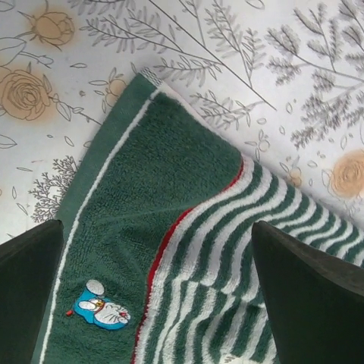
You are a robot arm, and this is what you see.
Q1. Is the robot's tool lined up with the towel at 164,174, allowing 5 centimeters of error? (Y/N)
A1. Y

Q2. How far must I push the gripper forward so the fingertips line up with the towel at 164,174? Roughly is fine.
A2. The towel at 164,174: 5 centimeters.

